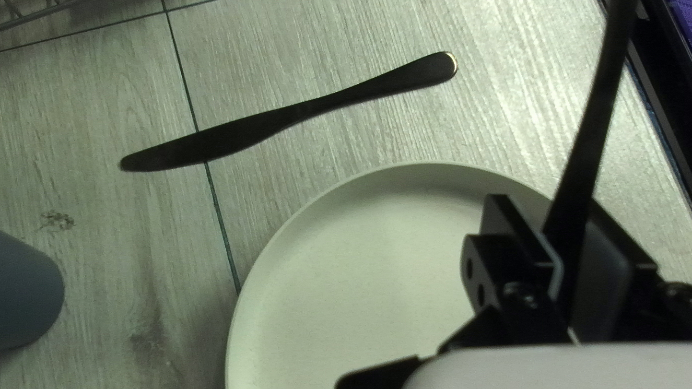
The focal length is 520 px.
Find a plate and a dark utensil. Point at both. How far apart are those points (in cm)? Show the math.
Plate: at (353, 302), depth: about 33.0 cm
Dark utensil: at (222, 140), depth: about 35.2 cm
Difference in the image plane: about 13.9 cm
Depth difference = 35.2 - 33.0 = 2.2 cm
Straight-line distance = sqrt(difference in the image plane^2 + depth difference^2) = sqrt(13.9^2 + 2.2^2) = 14.1 cm
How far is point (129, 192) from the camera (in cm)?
34.4
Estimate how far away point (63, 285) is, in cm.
32.7
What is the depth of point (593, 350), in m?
0.082
